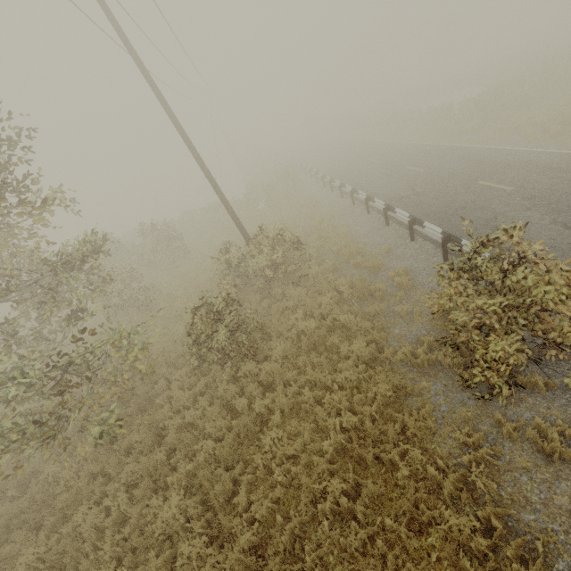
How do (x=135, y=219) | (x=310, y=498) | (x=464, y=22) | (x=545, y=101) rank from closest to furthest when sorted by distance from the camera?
1. (x=310, y=498)
2. (x=545, y=101)
3. (x=135, y=219)
4. (x=464, y=22)

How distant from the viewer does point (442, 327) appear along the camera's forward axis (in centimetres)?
706

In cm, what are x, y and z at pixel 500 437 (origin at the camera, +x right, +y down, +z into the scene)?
(365, 257, 483)

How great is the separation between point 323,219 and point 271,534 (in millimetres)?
13367

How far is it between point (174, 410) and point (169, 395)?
3.00ft

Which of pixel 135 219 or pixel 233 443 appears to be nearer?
pixel 233 443

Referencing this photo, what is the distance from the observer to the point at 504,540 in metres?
3.93

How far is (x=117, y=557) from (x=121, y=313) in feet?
37.4

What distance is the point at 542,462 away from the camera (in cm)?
438

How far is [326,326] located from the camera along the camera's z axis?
8758 mm

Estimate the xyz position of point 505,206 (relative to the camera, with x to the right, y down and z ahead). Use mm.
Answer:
(7691, -2761, 9984)

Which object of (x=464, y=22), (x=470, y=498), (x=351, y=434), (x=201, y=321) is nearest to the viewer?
(x=470, y=498)

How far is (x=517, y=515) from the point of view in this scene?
4.06 metres

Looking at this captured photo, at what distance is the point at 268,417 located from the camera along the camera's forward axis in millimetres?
7020

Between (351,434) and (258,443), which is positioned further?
(258,443)

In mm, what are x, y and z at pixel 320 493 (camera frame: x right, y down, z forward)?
(652, 3857, 5285)

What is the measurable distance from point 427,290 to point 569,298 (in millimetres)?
4049

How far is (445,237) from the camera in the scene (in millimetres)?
8672

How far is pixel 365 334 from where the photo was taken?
757 centimetres
